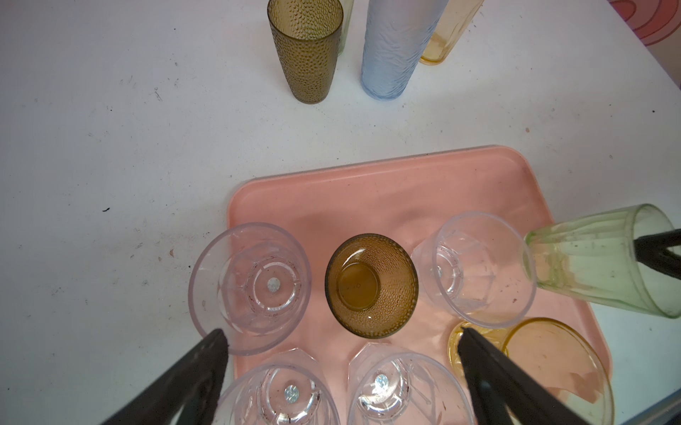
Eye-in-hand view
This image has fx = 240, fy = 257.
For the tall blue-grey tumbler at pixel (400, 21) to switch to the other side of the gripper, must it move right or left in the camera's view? Left
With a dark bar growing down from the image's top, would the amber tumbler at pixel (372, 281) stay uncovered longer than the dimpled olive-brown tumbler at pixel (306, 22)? Yes
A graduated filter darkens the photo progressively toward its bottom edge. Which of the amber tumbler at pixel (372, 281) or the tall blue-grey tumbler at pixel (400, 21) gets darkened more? The amber tumbler
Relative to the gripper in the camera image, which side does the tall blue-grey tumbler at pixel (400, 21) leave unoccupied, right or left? Left
